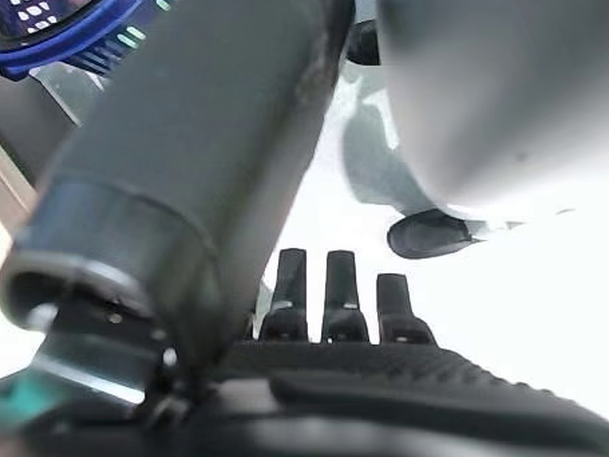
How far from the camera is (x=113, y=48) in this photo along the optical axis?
0.420m

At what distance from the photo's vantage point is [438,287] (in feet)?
1.964

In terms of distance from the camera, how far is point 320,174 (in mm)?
642

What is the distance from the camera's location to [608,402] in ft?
1.760

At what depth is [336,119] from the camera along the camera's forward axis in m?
0.644

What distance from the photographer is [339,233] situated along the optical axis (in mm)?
629

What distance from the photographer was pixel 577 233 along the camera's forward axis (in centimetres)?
56.4

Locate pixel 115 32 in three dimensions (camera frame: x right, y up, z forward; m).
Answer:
(-0.188, 0.194, 0.402)

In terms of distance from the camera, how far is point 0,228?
34.0 cm

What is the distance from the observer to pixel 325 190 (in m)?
0.639
